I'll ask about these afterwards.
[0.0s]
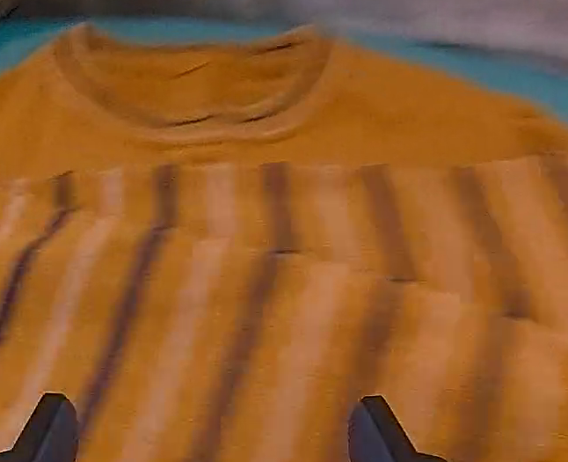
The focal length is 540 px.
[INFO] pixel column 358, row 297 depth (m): 0.184
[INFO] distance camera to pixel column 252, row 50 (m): 0.279
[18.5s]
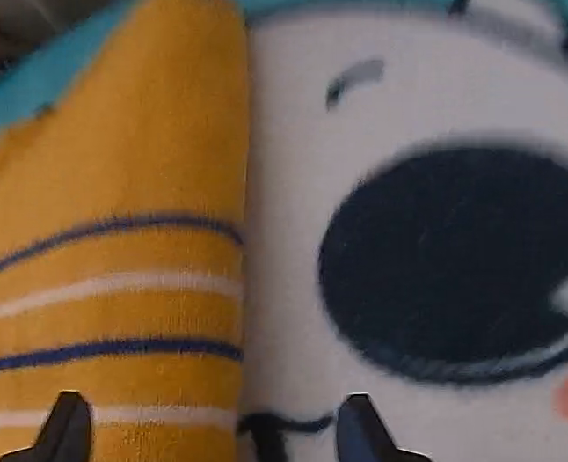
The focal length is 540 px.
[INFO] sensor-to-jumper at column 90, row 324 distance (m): 0.167
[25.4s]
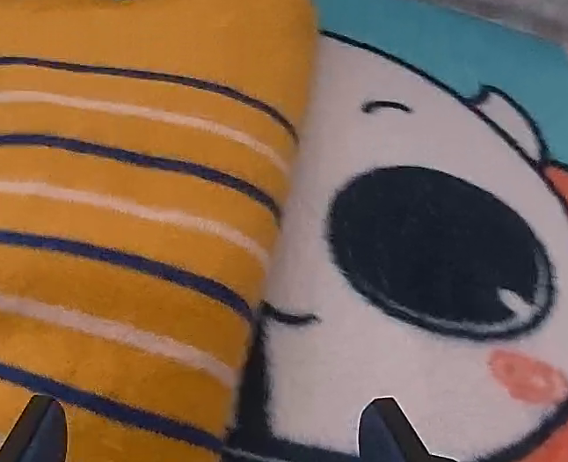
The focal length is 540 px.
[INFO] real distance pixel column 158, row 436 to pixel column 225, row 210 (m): 0.079
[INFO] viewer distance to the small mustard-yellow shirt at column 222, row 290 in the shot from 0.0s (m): 0.184
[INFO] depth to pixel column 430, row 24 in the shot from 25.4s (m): 0.342
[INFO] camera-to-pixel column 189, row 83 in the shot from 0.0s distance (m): 0.255
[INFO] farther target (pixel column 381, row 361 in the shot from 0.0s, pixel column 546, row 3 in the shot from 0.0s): pixel column 546, row 3 in the shot from 0.0s
